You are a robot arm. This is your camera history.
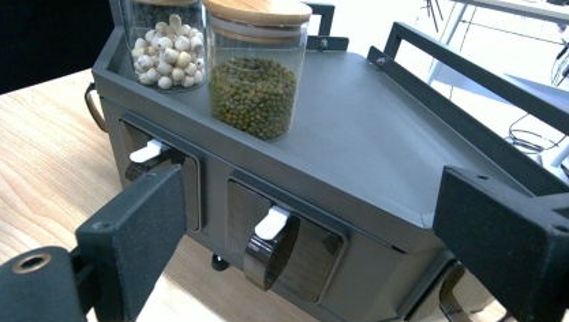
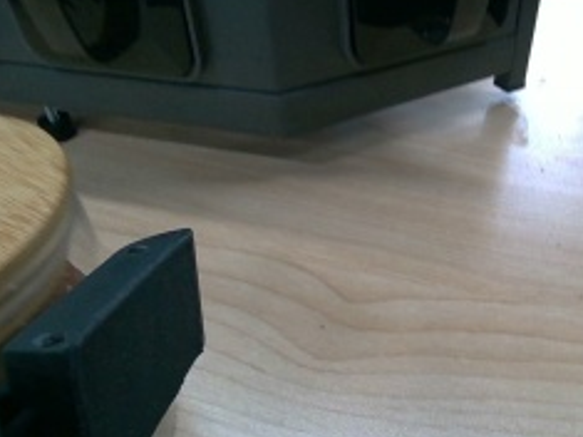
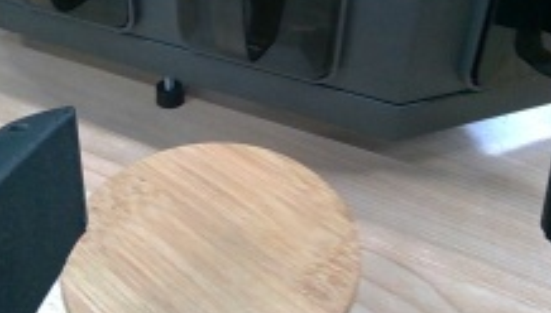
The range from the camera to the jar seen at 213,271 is 12.2 centimeters.
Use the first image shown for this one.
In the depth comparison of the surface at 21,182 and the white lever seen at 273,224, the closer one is the white lever seen at 273,224.
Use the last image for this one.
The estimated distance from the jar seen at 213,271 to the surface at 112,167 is 16.1 centimeters.
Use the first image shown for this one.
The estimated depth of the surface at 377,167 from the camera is 20.8 centimeters.
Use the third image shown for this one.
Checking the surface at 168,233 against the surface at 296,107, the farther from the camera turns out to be the surface at 296,107.
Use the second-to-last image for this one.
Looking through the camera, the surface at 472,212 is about 21.7 centimeters away.
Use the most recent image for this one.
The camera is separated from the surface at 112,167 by 26.7 centimeters.
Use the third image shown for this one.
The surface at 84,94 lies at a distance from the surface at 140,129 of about 4.9 centimeters.
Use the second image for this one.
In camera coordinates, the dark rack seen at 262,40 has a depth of 20.7 centimeters.
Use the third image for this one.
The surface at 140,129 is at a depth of 28.9 centimeters.
